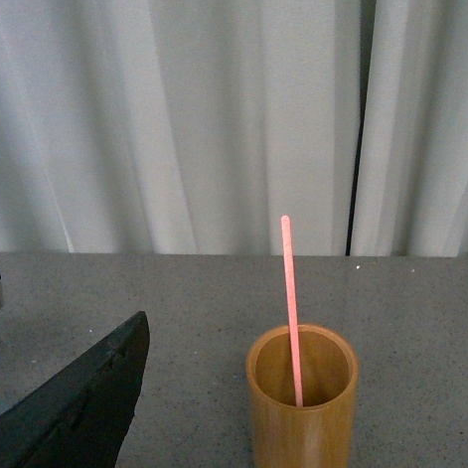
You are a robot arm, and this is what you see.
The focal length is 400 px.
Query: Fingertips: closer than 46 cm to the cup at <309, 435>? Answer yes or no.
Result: yes
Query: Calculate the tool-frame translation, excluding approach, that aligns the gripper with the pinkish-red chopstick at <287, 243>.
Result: You'd move 0.1 in to the right and 3.5 in down.
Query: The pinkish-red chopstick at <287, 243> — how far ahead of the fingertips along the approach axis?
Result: Roughly 7.2 in ahead of the tips.
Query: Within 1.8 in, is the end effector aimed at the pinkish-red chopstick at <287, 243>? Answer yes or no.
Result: no
